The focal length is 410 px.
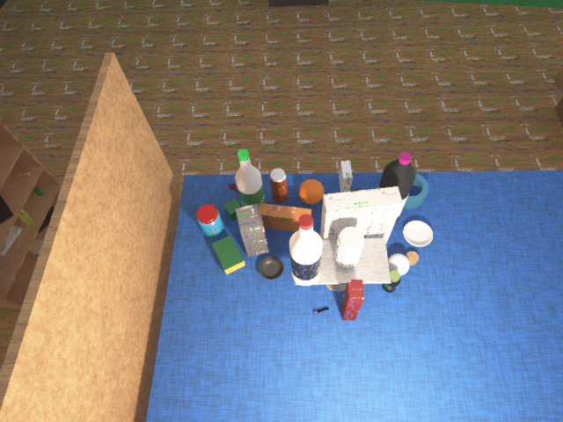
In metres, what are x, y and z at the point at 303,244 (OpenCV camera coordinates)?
(0.049, 0.075, 0.908)

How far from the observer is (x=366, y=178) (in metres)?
1.409

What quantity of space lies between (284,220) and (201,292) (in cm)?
33.1

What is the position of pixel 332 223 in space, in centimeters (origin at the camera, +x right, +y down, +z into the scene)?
(13.4, 3.4, 109.4)

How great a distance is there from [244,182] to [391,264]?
1.599 ft

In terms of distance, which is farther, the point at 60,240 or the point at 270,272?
the point at 270,272

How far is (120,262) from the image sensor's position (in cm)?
103.7

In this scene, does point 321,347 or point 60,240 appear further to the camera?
point 321,347

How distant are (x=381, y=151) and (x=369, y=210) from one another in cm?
143.6

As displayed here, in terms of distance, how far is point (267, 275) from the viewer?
1.251m

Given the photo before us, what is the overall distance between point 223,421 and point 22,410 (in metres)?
0.526

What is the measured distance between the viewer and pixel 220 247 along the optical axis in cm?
126.6

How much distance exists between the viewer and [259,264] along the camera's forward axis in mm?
1254

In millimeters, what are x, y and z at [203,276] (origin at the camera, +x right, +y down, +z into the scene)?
(-239, 201, 1265)

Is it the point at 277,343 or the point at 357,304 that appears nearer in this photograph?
the point at 357,304

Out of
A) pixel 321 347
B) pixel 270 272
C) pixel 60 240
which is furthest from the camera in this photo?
pixel 270 272

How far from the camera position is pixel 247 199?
1.249m

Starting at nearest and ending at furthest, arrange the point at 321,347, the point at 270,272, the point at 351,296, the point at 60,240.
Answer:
the point at 60,240 < the point at 351,296 < the point at 321,347 < the point at 270,272

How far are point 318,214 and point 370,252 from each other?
27.0 cm

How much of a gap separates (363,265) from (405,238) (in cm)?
22.9

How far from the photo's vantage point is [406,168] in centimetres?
108.6

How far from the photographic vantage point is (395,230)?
130.8 cm

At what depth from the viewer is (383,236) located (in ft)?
3.936
